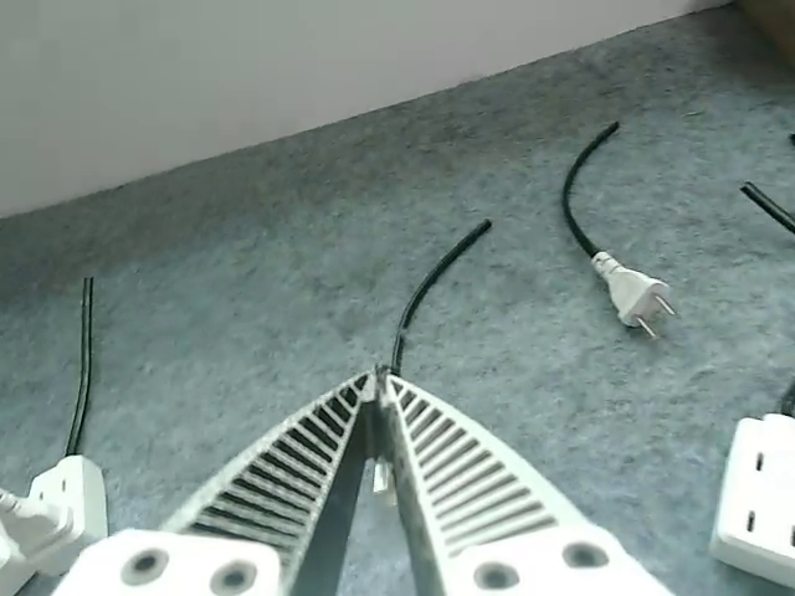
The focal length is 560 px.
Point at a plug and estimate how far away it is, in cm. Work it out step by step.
Pixel: (639, 297)
Endpoints: (618, 315), (640, 273)
Size in the image = sqrt((640 - 618)**2 + (315 - 273)**2) = 47 px
Physical size ~ 2.1 cm
Depth = focal length * physical size / size in the image = 560 * 2.1 / 47 = 25.0 cm
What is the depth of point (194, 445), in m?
0.285
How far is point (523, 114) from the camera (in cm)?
38.7
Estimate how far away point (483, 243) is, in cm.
32.0
